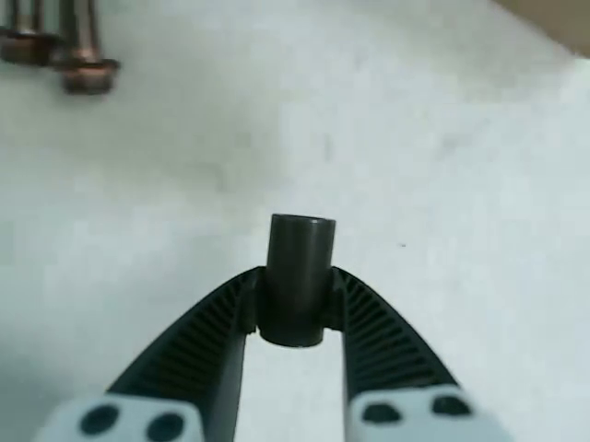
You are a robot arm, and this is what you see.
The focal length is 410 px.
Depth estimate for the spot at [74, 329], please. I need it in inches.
Approximately 7 inches.
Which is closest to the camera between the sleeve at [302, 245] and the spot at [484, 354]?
The sleeve at [302, 245] is in front.
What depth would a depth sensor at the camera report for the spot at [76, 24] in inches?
5 inches from the camera.
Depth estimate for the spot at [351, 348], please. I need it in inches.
4 inches.
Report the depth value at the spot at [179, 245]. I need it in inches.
It's roughly 6 inches from the lens.
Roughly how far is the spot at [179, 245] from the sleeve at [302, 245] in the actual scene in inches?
About 3 inches apart.
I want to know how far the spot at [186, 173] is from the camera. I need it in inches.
Somewhere near 6 inches.
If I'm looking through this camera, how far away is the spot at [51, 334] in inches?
It's roughly 7 inches from the lens.
